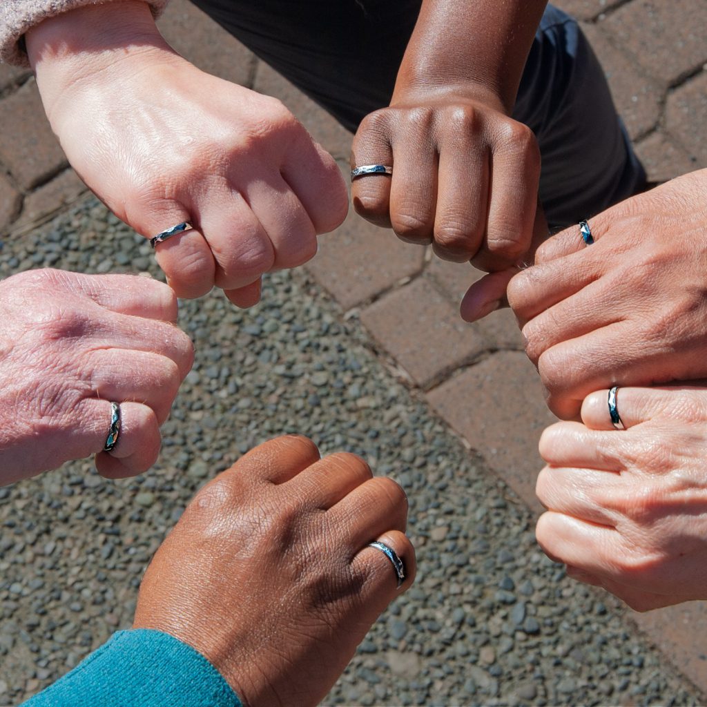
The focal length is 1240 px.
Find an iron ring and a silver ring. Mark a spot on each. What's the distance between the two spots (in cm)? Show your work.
Iron ring: pixel (113, 428), depth: about 46.2 cm
Silver ring: pixel (391, 558), depth: about 50.2 cm
Difference across the image: about 11.9 cm
Depth difference = 50.2 - 46.2 = 4.0 cm
Straight-line distance = sqrt(difference across the image^2 + depth difference^2) = sqrt(11.9^2 + 4.0^2) = 12.6 cm
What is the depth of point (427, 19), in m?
0.531
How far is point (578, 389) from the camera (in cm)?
49.4
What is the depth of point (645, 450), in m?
0.473
